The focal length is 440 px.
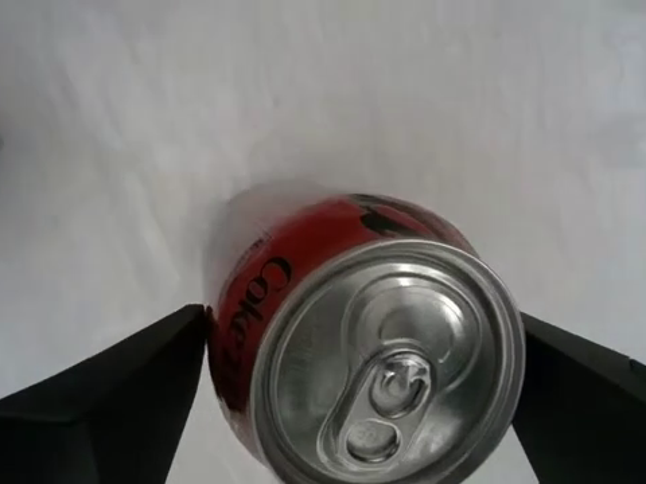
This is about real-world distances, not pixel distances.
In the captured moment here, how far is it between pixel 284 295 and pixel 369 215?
0.073ft

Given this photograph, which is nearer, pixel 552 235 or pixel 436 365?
pixel 436 365

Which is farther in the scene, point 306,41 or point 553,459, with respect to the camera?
point 306,41

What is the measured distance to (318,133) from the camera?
0.192 metres

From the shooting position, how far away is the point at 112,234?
0.618ft

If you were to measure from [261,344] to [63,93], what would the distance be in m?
0.163

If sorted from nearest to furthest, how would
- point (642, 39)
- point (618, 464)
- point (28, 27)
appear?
point (618, 464) < point (28, 27) < point (642, 39)

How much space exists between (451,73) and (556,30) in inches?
1.97

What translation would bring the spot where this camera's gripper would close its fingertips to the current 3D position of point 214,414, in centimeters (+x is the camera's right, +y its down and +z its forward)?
(-5.6, 6.3, 9.5)

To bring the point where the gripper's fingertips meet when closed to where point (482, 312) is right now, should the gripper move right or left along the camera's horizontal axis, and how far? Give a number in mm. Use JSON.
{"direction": "right", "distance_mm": 26}

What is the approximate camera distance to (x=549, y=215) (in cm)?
20.8

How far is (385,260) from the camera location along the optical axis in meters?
0.078

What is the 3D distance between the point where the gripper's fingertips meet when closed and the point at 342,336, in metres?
0.030

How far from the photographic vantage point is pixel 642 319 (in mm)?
221

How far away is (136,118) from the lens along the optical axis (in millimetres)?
183

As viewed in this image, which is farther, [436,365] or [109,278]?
[109,278]

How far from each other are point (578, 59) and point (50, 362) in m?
0.276

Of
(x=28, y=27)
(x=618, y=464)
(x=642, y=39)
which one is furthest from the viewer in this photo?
(x=642, y=39)

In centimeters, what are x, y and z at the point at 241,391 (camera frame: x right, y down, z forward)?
(-1.5, 2.8, 7.9)

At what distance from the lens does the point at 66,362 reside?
194mm

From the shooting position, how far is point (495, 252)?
0.208 m

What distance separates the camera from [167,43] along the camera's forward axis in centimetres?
18.0

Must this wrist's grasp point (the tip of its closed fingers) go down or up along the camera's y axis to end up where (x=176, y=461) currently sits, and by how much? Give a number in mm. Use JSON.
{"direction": "down", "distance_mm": 87}

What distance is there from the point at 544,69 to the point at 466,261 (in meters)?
0.159

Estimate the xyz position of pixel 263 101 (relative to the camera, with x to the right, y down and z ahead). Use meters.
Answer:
(-0.026, -0.061, 0.187)

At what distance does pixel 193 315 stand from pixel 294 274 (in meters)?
0.033

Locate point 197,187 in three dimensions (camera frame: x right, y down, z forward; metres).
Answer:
(-0.056, -0.024, 0.189)
